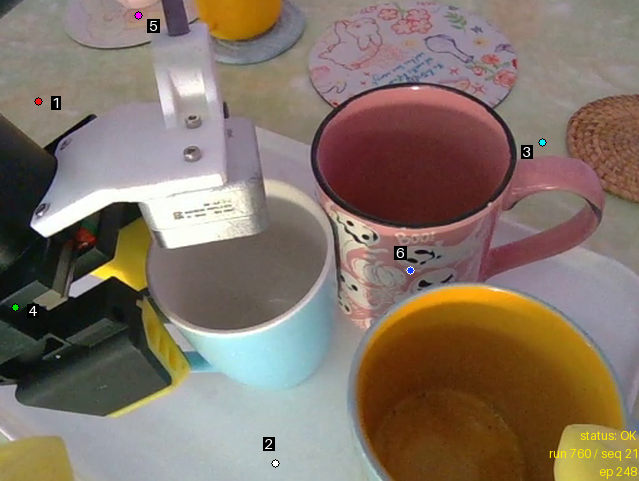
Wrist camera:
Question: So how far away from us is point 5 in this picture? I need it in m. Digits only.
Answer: 0.531

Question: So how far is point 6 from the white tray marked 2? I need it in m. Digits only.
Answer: 0.128

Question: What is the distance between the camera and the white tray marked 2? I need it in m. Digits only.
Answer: 0.256

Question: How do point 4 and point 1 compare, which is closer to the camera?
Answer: point 4

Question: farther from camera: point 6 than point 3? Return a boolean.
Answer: False

